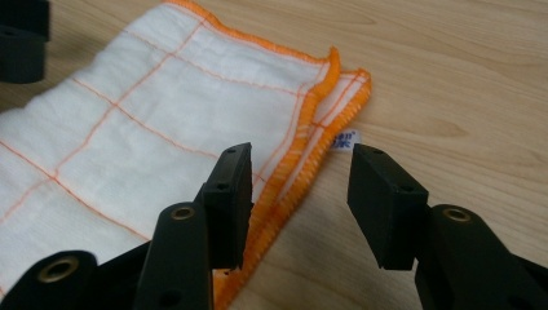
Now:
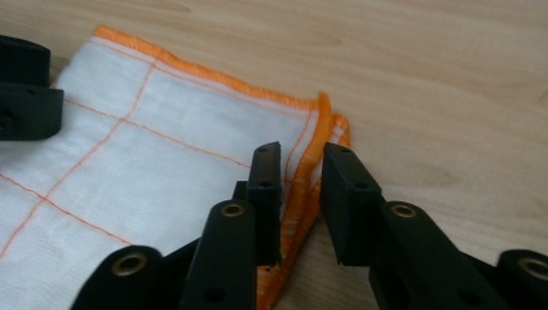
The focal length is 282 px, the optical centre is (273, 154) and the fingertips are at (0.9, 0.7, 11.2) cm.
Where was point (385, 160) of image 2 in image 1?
[405, 114]
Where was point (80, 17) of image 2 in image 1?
out of view
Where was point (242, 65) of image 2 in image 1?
[288, 34]
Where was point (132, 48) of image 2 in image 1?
[187, 8]
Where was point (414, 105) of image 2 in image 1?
[434, 74]
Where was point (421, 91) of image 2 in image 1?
[442, 64]
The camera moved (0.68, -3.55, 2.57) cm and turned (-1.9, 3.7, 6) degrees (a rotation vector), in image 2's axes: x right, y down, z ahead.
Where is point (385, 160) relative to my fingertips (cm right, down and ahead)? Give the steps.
Same point in image 1: (405, 114)
Lens distortion: small
Without the rotation = (405, 114) rotated by (1.9, -3.7, -6) degrees = (379, 93)
Shift in y = 93 − 160 = -67 px
Pixels from centre = 93 − 154 = -61 px
Depth = (focal length × move down − pixels from centre × move ahead) / shift = (282 × (-3.55) − (-61) × 2.57) / (-67) = (-1001.1 − (-156.77)) / (-67) = -844.33 / (-67) = 12.6 cm
Right of the camera = (x − centre x) × depth / focal length = (385 − 273) × 12.6 / 282 = 5.0 cm
Down from the camera = (y − centre y) × depth / focal length = (160 − 154) × 12.6 / 282 = 0.3 cm
Offset = (right, down, depth) − fingertips = (5.0, 0.3, 12.6) − (0.9, 0.7, 11.2) = (4.1, -0.4, 1.4) cm
Would the fingertips close on that exact spot? maybe
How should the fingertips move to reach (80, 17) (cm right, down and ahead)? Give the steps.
Same point in image 1: out of view, so can't triangulate
Depth by eye ≈ 18.3 cm
Right of the camera ≈ -12.7 cm
Down from the camera ≈ -9.0 cm
Offset = (right, down, depth) − fingertips = (-12.7, -9.0, 18.3) − (0.9, 0.7, 11.2) = (-13.6, -9.7, 7.1) cm
Would the fingertips close on that exact spot? no
